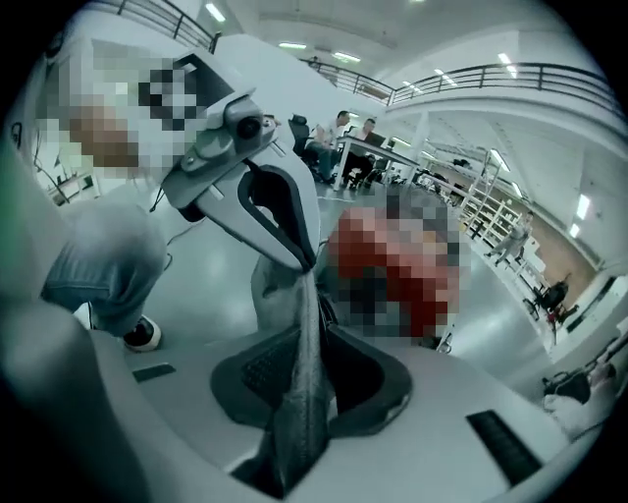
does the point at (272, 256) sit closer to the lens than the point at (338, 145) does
yes
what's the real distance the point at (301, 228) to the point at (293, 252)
around 0.023 m
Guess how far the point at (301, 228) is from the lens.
around 0.125 m
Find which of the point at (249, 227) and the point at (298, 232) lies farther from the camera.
the point at (298, 232)
